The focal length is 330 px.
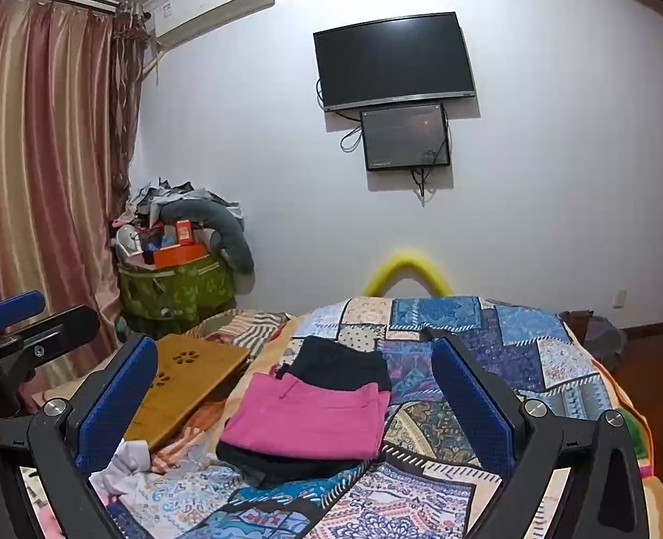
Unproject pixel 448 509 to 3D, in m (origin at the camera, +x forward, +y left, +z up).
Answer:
(0.323, -0.162, -0.313)

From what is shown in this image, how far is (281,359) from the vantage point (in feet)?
2.57

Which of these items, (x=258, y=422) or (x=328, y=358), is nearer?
(x=258, y=422)

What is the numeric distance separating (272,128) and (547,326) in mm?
1582

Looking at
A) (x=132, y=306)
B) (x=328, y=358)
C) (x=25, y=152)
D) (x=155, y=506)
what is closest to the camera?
(x=155, y=506)

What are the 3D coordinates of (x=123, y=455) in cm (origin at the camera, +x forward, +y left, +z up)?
(46.3, 38.5, -37.4)

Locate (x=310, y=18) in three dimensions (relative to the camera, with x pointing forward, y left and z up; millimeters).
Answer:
(1390, 70, 1351)

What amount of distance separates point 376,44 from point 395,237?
3.170ft

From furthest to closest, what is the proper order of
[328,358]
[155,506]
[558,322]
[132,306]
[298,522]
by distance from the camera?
1. [132,306]
2. [558,322]
3. [328,358]
4. [155,506]
5. [298,522]

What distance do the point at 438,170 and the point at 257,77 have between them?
1.11 metres

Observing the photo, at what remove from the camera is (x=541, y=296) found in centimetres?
145.9

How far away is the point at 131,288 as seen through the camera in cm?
162.8

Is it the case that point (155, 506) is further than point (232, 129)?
No

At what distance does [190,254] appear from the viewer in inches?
62.39

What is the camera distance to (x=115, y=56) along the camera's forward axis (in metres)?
1.51

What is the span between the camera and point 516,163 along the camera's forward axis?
1331 millimetres

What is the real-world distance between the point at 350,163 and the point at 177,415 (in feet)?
4.45

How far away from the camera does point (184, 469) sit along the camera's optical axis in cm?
49.8

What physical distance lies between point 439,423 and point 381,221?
123.2cm

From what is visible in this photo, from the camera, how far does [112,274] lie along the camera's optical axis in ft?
5.39

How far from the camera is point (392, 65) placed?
1305 millimetres

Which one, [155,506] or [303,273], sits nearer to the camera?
[155,506]

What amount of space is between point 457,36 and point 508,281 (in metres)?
1.21
